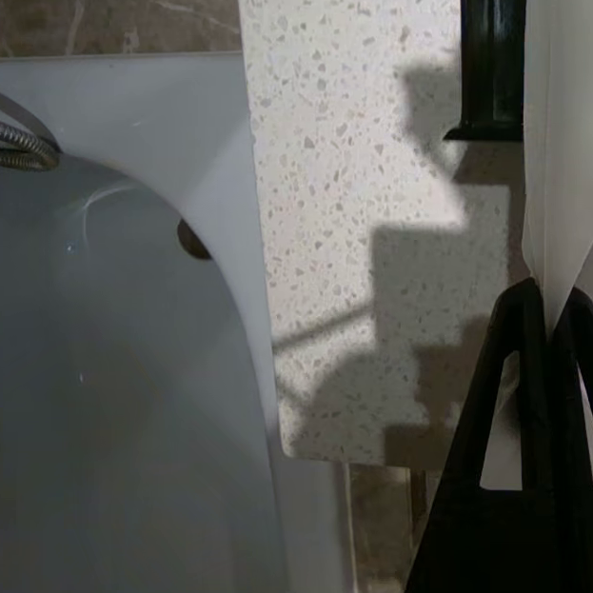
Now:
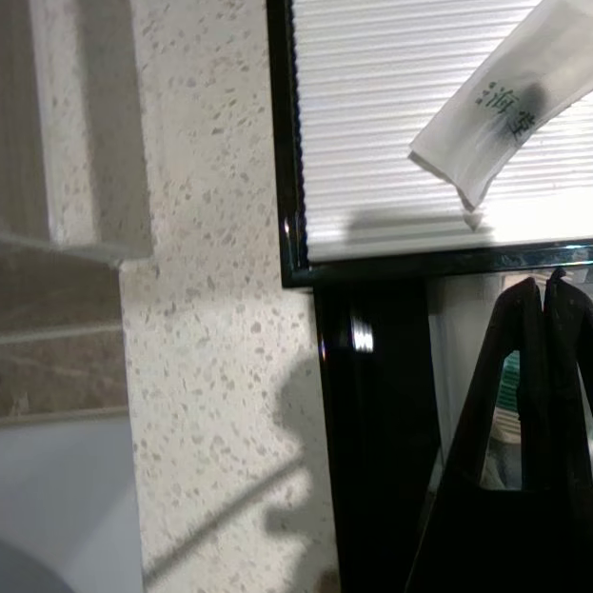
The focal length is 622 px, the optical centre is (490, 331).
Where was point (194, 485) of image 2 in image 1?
[306, 17]
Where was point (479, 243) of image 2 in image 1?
out of view
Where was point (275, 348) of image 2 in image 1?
out of view
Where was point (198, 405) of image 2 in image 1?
out of view
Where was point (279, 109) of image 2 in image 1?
out of view
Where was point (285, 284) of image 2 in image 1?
out of view
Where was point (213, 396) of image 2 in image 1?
out of view
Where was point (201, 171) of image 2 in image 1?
out of view
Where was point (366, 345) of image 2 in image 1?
out of view
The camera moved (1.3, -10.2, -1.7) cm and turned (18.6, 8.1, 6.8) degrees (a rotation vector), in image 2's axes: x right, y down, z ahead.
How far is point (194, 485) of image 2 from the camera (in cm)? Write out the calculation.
Same point in image 1: (306, 17)
Lens distortion: small
With the camera's turn undone = (306, 17) rotated by (-18.6, -8.1, -6.8) degrees = (205, 259)
Shift in y = 259 - 485 = -226 px
Pixels from centre = 259 - 331 = -72 px
Depth = (focal length * move down - pixels from centre * move ahead) / shift = (622 * (-10.2) - (-72) * (-1.7)) / (-226) = (-6344.4 - 122.4) / (-226) = -6466.8 / (-226) = 28.6 cm
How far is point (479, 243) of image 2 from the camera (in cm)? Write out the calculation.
Same point in image 1: out of view, so can't triangulate
Depth by eye ≈ 21.9 cm
